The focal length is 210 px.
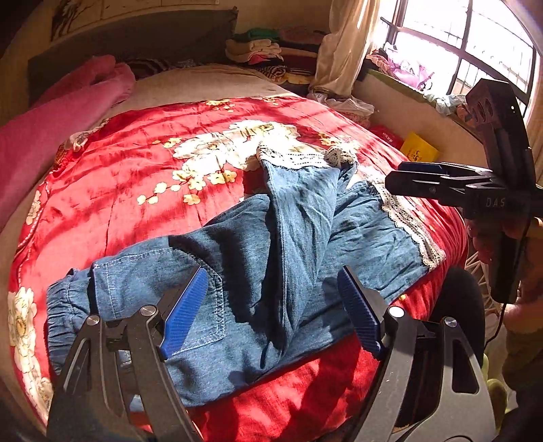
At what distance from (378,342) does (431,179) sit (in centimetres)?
11.8

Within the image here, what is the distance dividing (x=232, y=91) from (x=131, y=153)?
22.64 inches

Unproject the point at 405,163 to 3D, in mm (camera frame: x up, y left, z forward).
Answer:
(65, -163, 210)

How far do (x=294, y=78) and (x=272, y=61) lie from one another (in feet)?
0.771

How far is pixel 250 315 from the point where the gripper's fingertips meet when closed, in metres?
0.067

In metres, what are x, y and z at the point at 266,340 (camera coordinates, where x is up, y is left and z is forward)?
(-0.106, 0.004, 0.157)

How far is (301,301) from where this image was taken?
0.175m

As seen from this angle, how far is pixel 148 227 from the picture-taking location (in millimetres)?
225

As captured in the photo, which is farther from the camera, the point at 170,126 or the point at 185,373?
the point at 170,126

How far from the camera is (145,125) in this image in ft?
1.347

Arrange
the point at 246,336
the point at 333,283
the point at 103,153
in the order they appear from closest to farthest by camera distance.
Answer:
the point at 246,336 → the point at 333,283 → the point at 103,153

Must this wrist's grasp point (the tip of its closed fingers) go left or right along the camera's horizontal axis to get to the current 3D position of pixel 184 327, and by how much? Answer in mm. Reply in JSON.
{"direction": "left", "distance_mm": 39}

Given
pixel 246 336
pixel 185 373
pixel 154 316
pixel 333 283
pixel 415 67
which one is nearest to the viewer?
pixel 154 316

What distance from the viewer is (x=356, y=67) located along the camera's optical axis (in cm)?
134.2

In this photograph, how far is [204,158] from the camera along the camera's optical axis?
0.331 m

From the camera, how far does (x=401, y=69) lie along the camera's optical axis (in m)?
1.319

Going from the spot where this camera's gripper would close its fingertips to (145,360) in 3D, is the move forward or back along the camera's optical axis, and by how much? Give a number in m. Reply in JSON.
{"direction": "back", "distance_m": 0.084}

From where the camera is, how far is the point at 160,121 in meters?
0.427

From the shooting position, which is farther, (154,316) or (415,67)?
(415,67)

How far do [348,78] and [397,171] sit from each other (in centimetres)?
178.9

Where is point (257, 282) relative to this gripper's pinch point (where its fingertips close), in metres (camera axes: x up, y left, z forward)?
(-0.023, 0.011, 0.050)

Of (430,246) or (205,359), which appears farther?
(430,246)

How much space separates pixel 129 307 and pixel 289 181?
0.252m

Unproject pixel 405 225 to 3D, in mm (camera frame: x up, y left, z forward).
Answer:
(-13, -215, 284)

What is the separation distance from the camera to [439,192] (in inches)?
4.29

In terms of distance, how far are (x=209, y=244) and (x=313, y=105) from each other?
0.656 metres

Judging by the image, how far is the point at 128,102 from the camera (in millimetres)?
619
